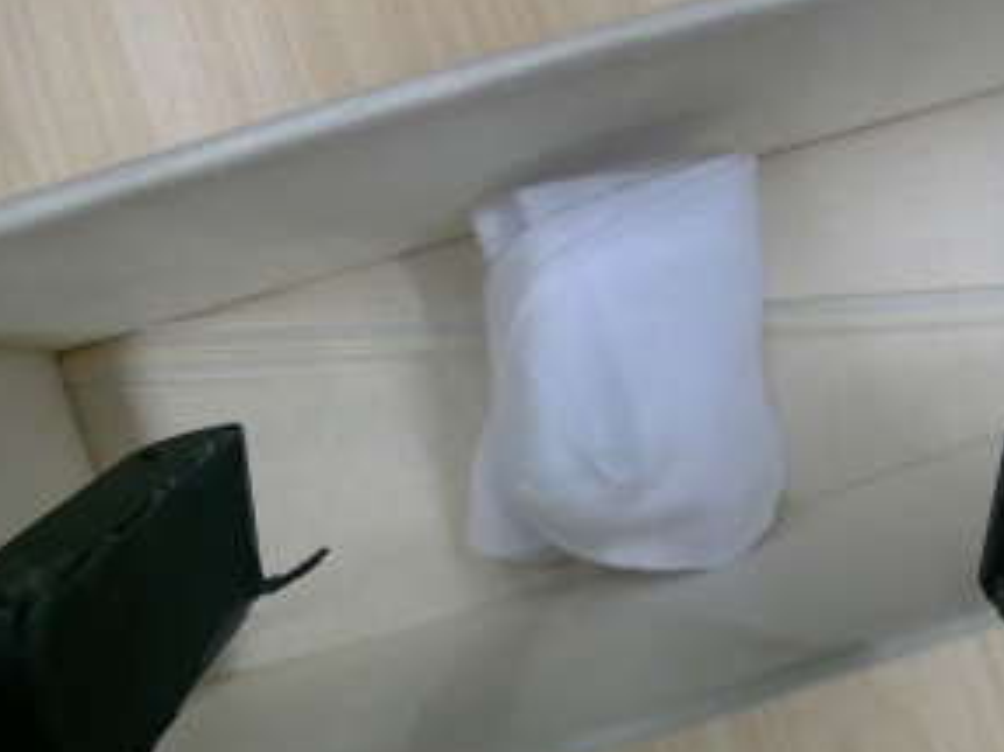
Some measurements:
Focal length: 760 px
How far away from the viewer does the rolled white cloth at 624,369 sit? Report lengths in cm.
16.2 cm
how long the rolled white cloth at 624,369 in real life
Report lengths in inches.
3.5 in
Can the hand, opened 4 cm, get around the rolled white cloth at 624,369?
no
